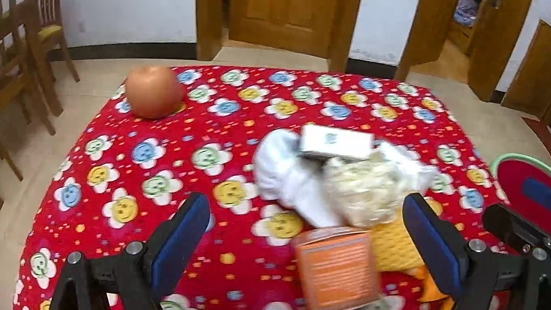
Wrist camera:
Length of the small white box in metres? -> 0.051 m.
Checking: how far is the small white box from my camera right now in metres? -> 0.171 m.
What's the small white box's width in metres? -> 0.020 m.
